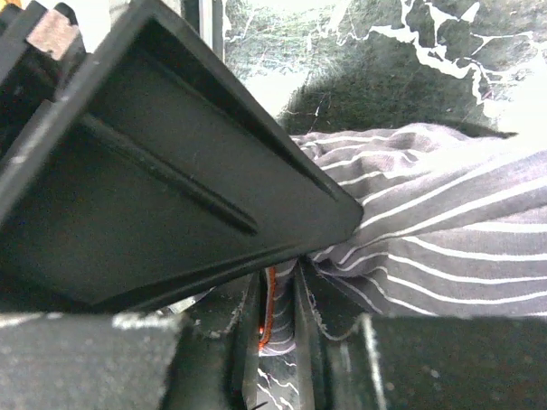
Query: the point at (539,202) further than 4.5 centimeters from cam
1: Yes
2: No
Result: 1
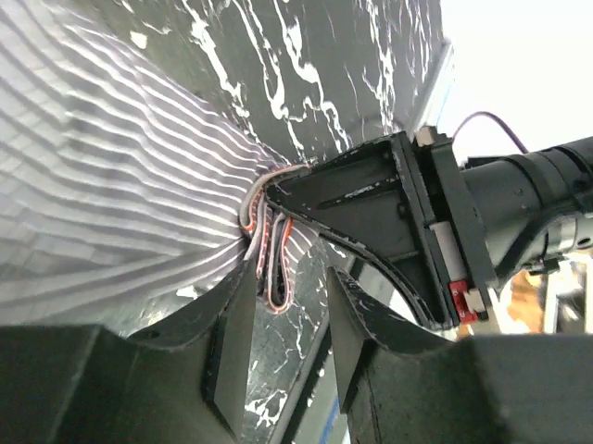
Query: the point at (499,74) further than 30 centimeters from cam
1: Yes
2: No
Result: 1
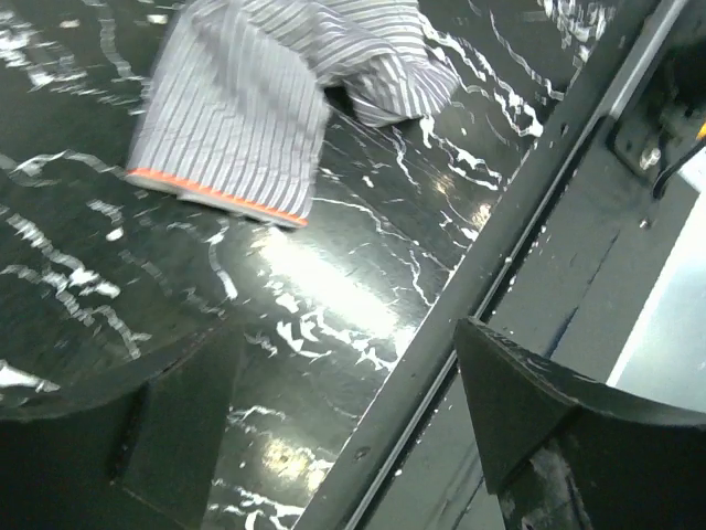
Query: the point at (239,202) further than 10 centimeters from cam
1: Yes
2: No
Result: 1
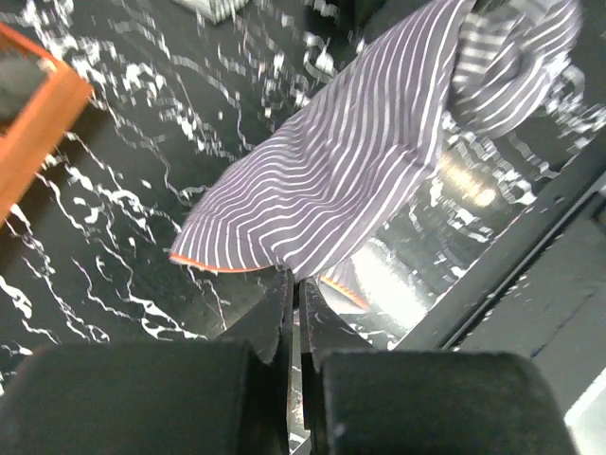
Query: the point at (511,217) further than 30 centimeters from cam
1: Yes
2: No
Result: 1
